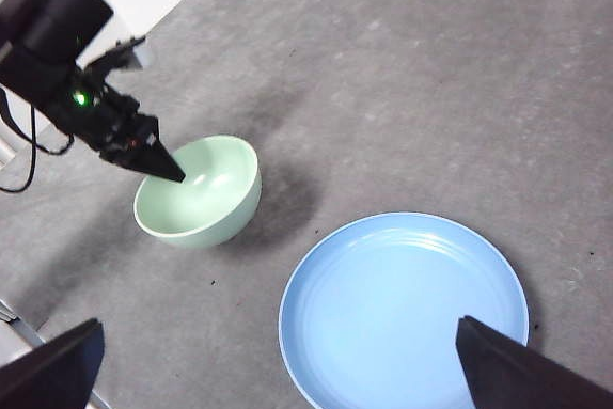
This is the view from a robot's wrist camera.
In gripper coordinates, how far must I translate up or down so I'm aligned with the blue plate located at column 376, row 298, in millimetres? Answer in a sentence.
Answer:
The TCP, moving up or down in the gripper frame to center on the blue plate located at column 376, row 298, needs to go 150 mm down.
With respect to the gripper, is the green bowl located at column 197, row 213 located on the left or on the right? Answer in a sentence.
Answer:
Aligning the TCP with the green bowl located at column 197, row 213 requires a shift to the left.
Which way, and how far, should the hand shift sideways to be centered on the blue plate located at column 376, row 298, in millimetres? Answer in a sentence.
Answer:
Seen from the wrist camera, the blue plate located at column 376, row 298 is offset from the fingertips by 86 mm right.
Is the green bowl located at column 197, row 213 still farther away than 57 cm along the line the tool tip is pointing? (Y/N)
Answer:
N
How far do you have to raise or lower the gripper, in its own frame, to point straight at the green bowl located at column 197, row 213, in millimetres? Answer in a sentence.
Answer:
The up/down offset of the green bowl located at column 197, row 213 from the tool axis, in gripper coordinates, is 118 mm down.
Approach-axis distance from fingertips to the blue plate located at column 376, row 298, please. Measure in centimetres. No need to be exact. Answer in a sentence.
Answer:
The forward distance from the fingertips along the gripper's axis to the blue plate located at column 376, row 298 is 27 cm.
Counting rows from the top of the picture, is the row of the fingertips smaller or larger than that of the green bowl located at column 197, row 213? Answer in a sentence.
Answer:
The row number is larger for the fingertips.
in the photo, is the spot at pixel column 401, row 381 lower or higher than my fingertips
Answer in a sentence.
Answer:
The spot at pixel column 401, row 381 is lower in the photo.
